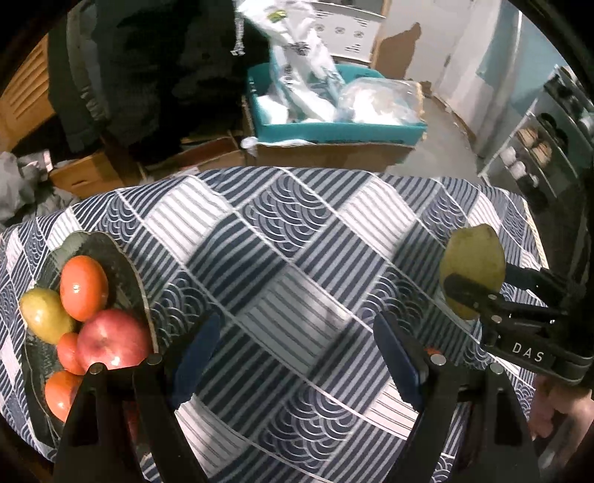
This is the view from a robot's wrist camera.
1. Could you estimate how far the surface at (414, 217) is from the camera? Answer in mm. Number only.
249
2. what depth is the surface at (250, 311) at
Answer in mm. Number only.
177
3. Of the red apple at (111, 344) and the surface at (283, 384), which has the smaller depth?
red apple at (111, 344)
4. Which lies at the greater depth: the surface at (255, 437) or the surface at (405, 172)?
surface at (405, 172)
5. the depth at the surface at (427, 237)? Answer in mm. Number only.
247
6. How far into the scene is the surface at (486, 201), counting from the camera? Answer in mm. Number only.
270
7. Checking: how far is the surface at (250, 311) from the red apple at (111, 344)? Answer in mm. Number only.
116
8. For the log: distance between the surface at (486, 201) and the surface at (255, 437)? Answer in mm. Number only.
437
